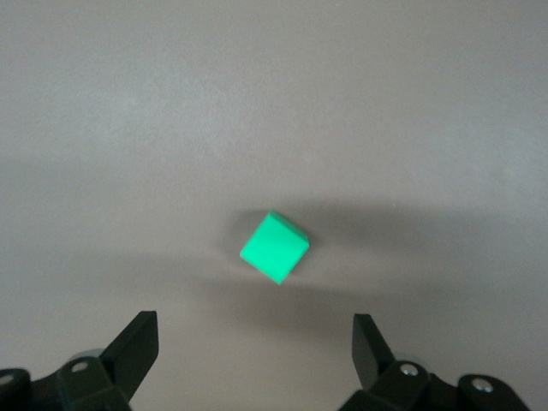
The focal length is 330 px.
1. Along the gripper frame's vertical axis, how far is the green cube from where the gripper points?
3.1 centimetres up.
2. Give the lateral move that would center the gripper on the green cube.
0.9 centimetres right.
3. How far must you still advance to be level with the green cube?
About 6.7 centimetres.
